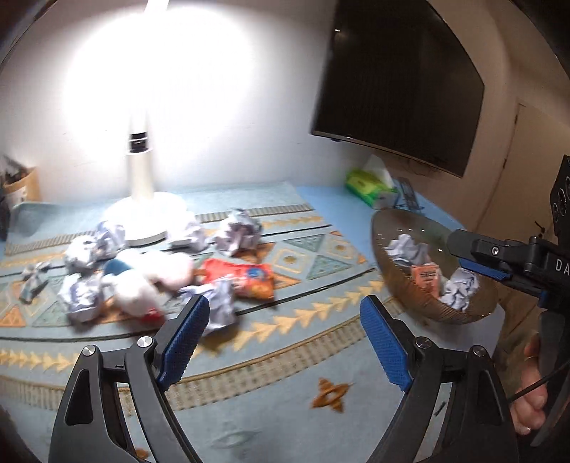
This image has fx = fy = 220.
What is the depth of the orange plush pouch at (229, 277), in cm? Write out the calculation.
Real size ≈ 8.2 cm
Edges: (203, 275), (273, 282)
Size in the image = √((273 - 203)² + (282 - 275)²) = 70 px
Depth = focal length · real size / size in the image = 220 · 8.2 / 70 = 25.8 cm
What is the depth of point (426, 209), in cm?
48.0
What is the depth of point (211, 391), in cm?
15.0
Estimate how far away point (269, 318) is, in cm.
22.8
